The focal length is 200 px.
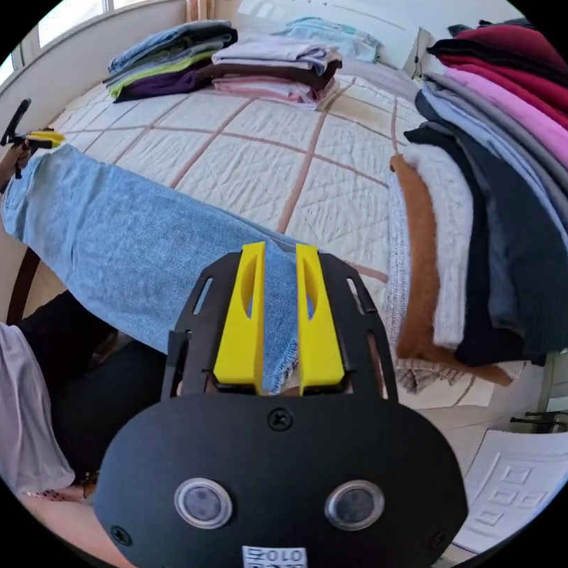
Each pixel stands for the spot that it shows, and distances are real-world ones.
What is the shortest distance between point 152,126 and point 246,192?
0.360 meters

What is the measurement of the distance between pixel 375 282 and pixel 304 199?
0.551ft

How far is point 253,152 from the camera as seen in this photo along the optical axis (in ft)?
1.047

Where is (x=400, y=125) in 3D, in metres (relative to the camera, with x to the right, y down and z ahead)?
(0.374, -0.496, 0.431)

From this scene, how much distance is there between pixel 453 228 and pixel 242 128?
43.1cm

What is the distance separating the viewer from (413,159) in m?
0.235

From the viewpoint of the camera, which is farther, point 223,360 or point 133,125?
point 133,125

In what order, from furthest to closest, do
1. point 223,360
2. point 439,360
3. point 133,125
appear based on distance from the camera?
point 133,125 > point 439,360 > point 223,360

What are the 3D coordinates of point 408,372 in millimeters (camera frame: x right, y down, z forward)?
(165, 120, 218)

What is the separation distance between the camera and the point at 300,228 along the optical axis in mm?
279

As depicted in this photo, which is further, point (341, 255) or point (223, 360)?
point (341, 255)

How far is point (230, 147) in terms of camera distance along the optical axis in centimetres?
31.8

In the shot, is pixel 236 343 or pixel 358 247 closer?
pixel 236 343

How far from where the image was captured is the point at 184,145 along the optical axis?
0.310 meters

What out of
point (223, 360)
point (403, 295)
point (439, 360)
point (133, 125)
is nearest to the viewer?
point (223, 360)

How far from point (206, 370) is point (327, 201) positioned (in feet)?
0.999

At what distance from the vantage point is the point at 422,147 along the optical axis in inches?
8.05

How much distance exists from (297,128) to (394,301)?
0.407m

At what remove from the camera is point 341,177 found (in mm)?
321

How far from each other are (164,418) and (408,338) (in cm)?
21.8

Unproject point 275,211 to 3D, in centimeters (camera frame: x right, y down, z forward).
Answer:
(-1.3, -10.9, 28.3)

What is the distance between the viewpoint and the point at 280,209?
28.5cm

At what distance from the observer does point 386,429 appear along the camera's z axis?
0.043 meters
